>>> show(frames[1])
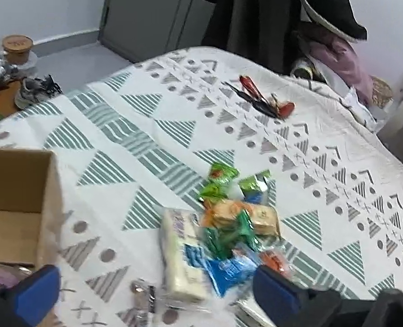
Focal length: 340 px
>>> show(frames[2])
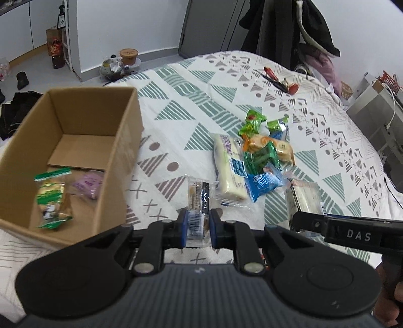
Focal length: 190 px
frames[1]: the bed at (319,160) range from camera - 0.610 m.
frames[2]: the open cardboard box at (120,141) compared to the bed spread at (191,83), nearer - The open cardboard box.
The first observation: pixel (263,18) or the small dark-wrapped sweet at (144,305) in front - The small dark-wrapped sweet at (144,305).
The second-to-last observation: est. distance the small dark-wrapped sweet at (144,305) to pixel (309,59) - 0.844 m.
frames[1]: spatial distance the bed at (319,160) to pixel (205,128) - 0.228 m.
